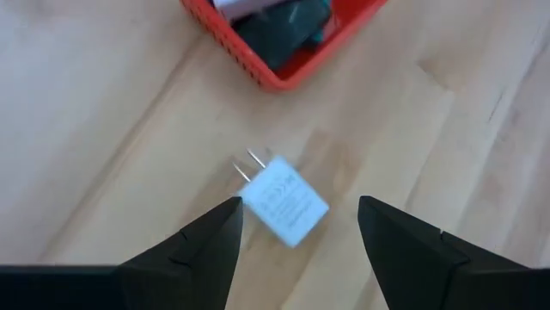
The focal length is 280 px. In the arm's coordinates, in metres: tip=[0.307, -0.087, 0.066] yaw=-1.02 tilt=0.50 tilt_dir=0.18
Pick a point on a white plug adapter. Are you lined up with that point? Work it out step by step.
White plug adapter: at (284, 200)
Going straight down, the gripper lands at: (274, 200)
Error right in the image ≈ 0.006 m
Error up in the image ≈ 0.001 m
Image right, in the arm's axes = (cos(yaw), sin(yaw)) = (cos(-1.02), sin(-1.02)) = (0.523, -0.852)
Image up, in the arm's axes = (-sin(yaw), cos(yaw)) = (0.852, 0.523)
Move = error right × image right + error up × image up = 0.006 × (0.523, -0.852) + 0.001 × (0.852, 0.523) = (0.004, -0.005) m
New position = tip + move = (0.307, -0.087) + (0.004, -0.005) = (0.311, -0.092) m
Distance to move = √(0.004² + (-0.005)²) = 0.006 m
Lined up (within 0.02 m)? 0.006 < 0.02, so yes
